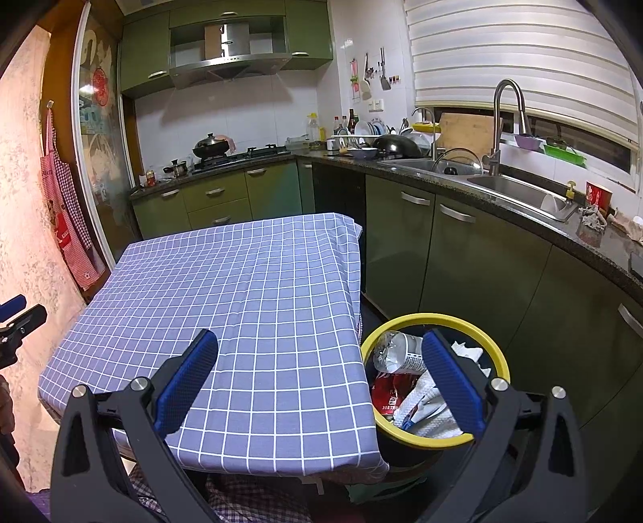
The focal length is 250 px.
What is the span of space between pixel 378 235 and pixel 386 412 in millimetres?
866

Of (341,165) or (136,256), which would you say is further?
(341,165)

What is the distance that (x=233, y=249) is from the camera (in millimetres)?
558

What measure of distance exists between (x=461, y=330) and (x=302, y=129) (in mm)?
2273

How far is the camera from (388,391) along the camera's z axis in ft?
1.067

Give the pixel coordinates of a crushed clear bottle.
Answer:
[396,352]

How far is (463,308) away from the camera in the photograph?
705mm

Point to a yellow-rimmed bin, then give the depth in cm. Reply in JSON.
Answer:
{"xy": [498, 354], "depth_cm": 28.1}

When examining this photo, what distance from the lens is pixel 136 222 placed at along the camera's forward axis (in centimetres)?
144.5

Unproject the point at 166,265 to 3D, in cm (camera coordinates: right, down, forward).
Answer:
(-37.1, 0.5, 52.0)

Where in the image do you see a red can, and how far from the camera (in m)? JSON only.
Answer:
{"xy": [388, 396], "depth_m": 0.316}

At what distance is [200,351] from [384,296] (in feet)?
3.780

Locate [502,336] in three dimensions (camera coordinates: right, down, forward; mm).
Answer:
(547, 218, 562)

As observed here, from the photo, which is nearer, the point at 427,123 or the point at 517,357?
the point at 517,357

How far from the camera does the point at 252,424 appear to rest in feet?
0.683

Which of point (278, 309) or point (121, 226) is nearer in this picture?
point (278, 309)

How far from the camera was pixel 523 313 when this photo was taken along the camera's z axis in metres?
0.483

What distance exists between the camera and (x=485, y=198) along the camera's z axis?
529 millimetres

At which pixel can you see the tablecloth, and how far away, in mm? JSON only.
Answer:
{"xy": [225, 290], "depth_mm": 416}

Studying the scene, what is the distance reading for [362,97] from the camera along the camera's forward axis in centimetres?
159.4

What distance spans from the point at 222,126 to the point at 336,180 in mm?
1304
